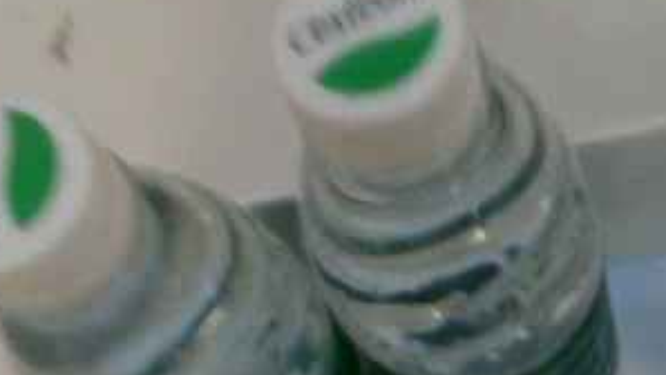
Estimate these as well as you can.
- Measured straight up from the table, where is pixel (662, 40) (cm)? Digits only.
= 0.0
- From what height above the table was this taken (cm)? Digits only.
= 37.8
